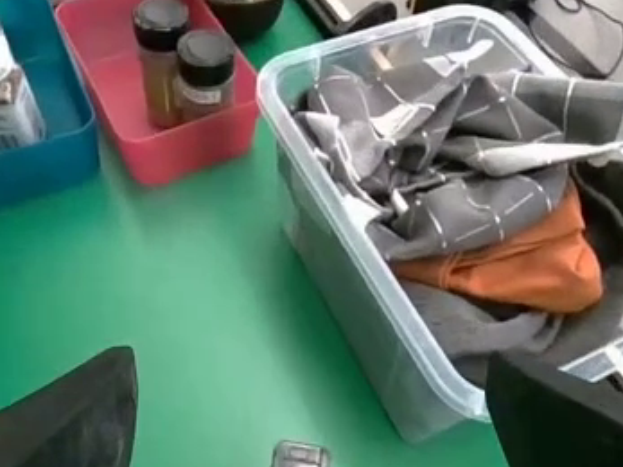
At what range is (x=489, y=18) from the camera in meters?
0.420

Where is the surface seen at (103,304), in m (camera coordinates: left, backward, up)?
(0.161, -0.435, -0.055)

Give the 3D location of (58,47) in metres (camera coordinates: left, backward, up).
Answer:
(0.245, -0.554, 0.179)

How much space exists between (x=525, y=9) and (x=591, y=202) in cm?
216.7

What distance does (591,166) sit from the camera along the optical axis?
0.370 meters

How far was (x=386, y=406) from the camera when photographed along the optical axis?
0.403 meters

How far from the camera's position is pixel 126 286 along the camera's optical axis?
0.445 metres

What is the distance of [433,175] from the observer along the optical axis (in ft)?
1.199

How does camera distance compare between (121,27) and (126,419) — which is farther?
(121,27)

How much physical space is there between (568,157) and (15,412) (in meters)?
0.323

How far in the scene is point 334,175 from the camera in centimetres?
34.4

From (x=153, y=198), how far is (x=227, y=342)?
0.492ft

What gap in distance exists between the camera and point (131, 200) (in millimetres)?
493

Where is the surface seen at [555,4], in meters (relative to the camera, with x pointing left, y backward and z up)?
(-0.906, -2.321, 0.853)

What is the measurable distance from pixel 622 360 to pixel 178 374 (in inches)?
10.91

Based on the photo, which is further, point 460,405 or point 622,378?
point 622,378

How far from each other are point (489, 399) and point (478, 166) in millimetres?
260

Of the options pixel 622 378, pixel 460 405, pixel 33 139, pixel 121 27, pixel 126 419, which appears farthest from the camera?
pixel 121 27

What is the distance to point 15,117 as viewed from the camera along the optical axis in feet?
1.459

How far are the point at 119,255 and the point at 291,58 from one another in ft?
0.684

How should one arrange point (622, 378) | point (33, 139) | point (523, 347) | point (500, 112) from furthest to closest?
point (33, 139) → point (622, 378) → point (500, 112) → point (523, 347)

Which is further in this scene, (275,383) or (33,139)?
(33,139)

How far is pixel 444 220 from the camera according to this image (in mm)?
322
